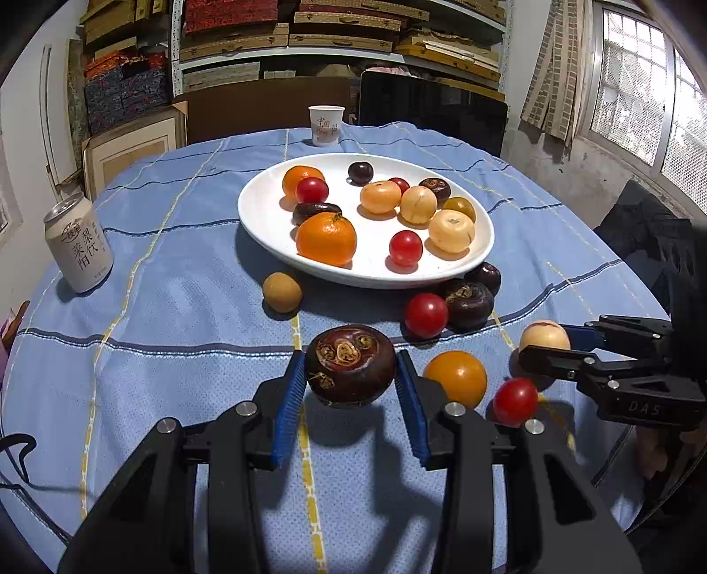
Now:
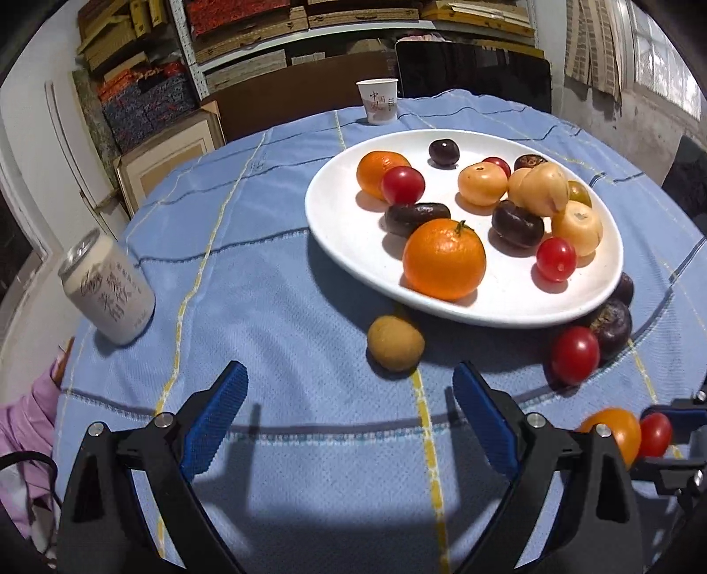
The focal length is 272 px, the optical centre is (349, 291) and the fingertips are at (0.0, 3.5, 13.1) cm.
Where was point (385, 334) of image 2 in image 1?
[273, 284]
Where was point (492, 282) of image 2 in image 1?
[368, 263]
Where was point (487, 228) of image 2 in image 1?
[376, 229]
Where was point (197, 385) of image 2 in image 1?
[138, 320]
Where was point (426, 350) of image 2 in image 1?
[304, 300]
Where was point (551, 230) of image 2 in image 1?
[428, 231]
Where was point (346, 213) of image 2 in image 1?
[269, 209]
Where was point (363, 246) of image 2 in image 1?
[276, 232]
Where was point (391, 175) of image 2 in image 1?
[304, 183]
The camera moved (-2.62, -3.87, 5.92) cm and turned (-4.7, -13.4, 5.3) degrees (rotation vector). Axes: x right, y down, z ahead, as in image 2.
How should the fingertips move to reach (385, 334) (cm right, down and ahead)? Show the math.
Same point in image 1: (273, 284)
Lens distortion: small
Corrected for the turn = (273, 284) rotated by (4.7, 13.4, -5.3) degrees = (337, 266)
Disparity in y = 266 - 334 = -68 px
Pixels from centre = 266 - 291 = -25 px
Depth = (focal length × move down - pixels from centre × move ahead) / disparity = (272 × (-3.87) - (-25) × 5.92) / (-68) = (-1052.64 - (-148)) / (-68) = -904.64 / (-68) = 13.3 cm
Right of the camera = (x - centre x) × depth / focal length = (385 - 349) × 13.3 / 272 = 1.8 cm
Down from the camera = (y - centre y) × depth / focal length = (334 - 291) × 13.3 / 272 = 2.1 cm
From the fingertips = (right, down, depth) - fingertips = (1.8, 2.1, 13.3) - (0.0, 3.5, 13.1) = (1.8, -1.4, 0.2) cm
If I closed now, would that point be between the fingertips? maybe
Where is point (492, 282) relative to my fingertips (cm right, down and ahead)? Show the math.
Same point in image 1: (368, 263)
Lens distortion: too large to triangulate
Estimated depth ≈ 15.2 cm
Right of the camera ≈ 8.8 cm
Down from the camera ≈ -0.5 cm
From the fingertips = (right, down, depth) - fingertips = (8.8, -0.5, 15.2) - (0.0, 3.5, 13.1) = (8.8, -4.0, 2.1) cm
If I closed now, would that point be between the fingertips? no
